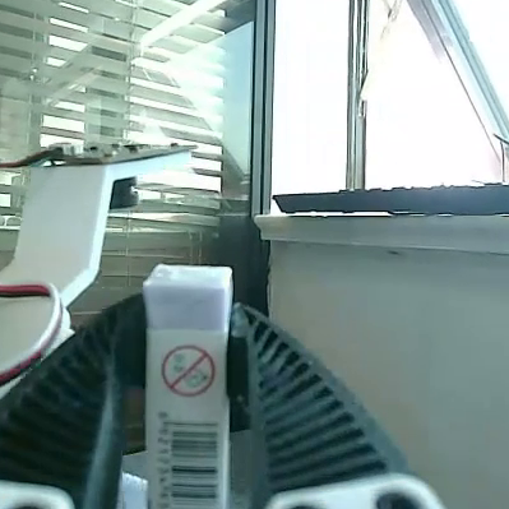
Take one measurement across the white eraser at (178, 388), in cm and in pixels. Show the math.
True span: about 1.6 cm
Edge pixels: (146, 388), (226, 388)
Span in pixels = 226 - 146 = 80 px
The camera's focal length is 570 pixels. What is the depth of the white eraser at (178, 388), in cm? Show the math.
Distance = focal length * true span / span in pixels = 570 * 1.6 / 80 = 11.4 cm
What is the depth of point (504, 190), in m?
0.437
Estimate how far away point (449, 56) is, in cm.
89.0
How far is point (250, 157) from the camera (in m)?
0.744
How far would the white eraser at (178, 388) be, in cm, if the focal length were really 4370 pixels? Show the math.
Distance = focal length * true span / span in pixels = 4370 * 1.6 / 80 = 87.4 cm
